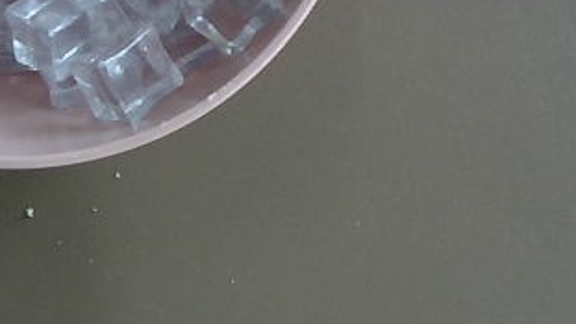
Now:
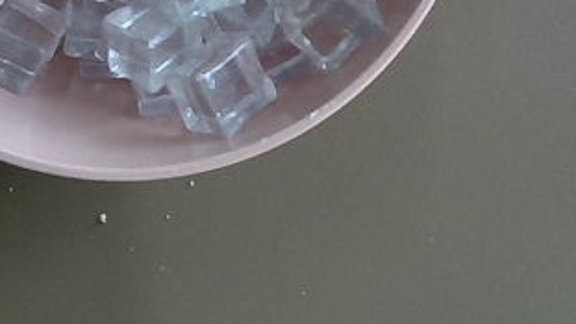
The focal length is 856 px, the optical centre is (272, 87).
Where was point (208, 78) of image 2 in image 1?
[109, 65]
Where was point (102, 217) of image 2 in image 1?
[29, 212]
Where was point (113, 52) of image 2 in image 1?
[18, 43]
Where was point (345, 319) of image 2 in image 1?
[275, 305]
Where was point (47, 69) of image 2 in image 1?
out of view
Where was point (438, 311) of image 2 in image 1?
[366, 294]
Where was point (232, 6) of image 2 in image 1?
out of view
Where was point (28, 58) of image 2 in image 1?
out of view
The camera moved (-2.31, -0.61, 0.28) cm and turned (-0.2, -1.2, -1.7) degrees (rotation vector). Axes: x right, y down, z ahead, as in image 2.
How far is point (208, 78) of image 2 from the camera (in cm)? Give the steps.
Match in image 1: (109, 65)
Lens distortion: small
Corrected for the turn = (109, 65) rotated by (0.2, 1.2, 1.7) degrees = (128, 58)
Disparity in x = 128 - 208 = -80 px
Pixels from centre = 128 - 272 = -144 px
Depth = (focal length * move right - pixels from centre * move ahead) / disparity = (856 * (-2.31) - (-144) * 0.28) / (-80) = (-1977.36 - (-40.32)) / (-80) = -1937.04 / (-80) = 24.2 cm
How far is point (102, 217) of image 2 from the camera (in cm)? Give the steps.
Match in image 1: (29, 212)
Lens distortion: small
Corrected for the turn = (29, 212) rotated by (0.2, 1.2, 1.7) degrees = (45, 201)
Disparity in x = 45 - 102 = -57 px
Pixels from centre = 45 - 272 = -227 px
Depth = (focal length * move right - pixels from centre * move ahead) / disparity = (856 * (-2.31) - (-227) * 0.28) / (-57) = (-1977.36 - (-63.56)) / (-57) = -1913.8 / (-57) = 33.6 cm
